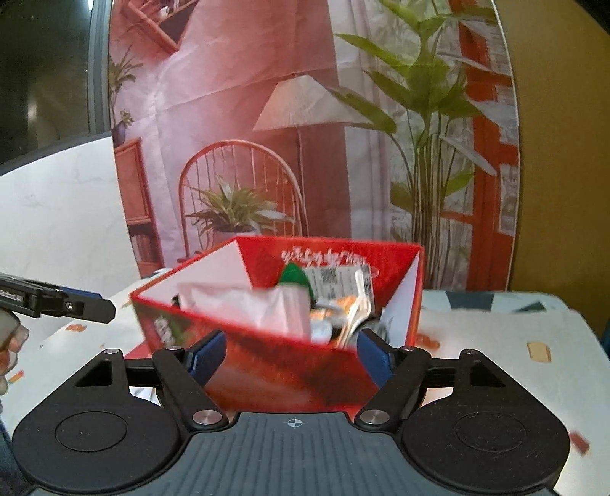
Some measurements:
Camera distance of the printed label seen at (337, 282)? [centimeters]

That's 41.3 centimeters.

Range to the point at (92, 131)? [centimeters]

That's 100.7 centimeters.

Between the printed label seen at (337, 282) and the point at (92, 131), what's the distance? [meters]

Approximately 1.366 meters.

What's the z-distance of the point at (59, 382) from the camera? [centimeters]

31.3 centimeters or so.

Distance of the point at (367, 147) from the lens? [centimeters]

The camera is 55.2 centimeters from the point at (367, 147).

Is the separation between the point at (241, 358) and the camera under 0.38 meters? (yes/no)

Yes.

